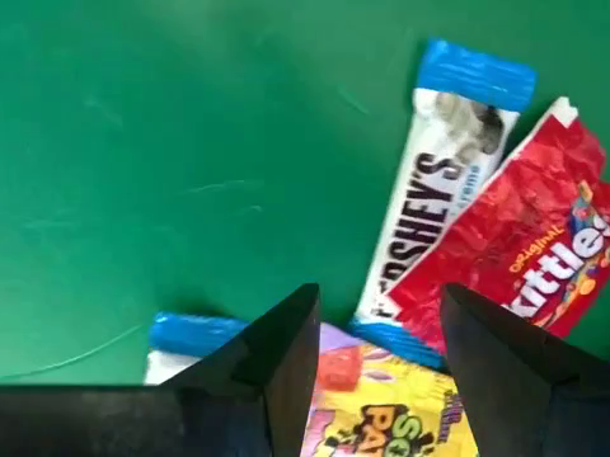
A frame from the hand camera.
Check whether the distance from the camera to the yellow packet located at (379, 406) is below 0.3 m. Yes.
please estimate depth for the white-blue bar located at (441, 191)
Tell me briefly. Close to 0.118 m.
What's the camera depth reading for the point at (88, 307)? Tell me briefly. 0.128 m from the camera.
